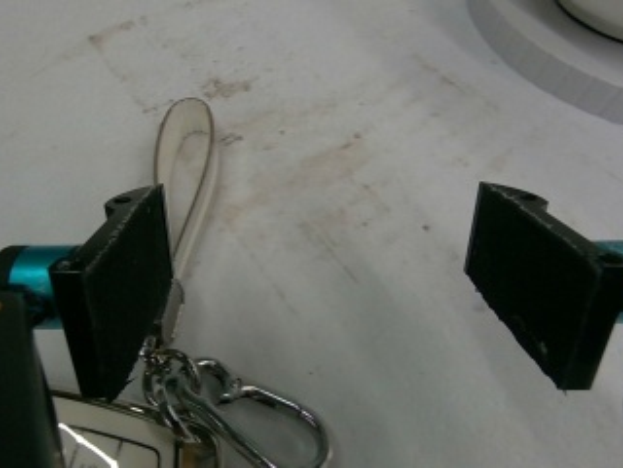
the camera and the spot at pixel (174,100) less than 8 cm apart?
no

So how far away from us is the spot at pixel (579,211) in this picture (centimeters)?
15.7 cm

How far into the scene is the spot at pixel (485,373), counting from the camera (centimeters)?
12.5 cm

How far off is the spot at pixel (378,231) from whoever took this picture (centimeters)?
14.9 cm

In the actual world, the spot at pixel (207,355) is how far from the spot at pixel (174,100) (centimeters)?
11.2 cm

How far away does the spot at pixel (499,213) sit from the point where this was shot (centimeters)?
9.5 cm

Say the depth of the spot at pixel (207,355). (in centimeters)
12.4 cm

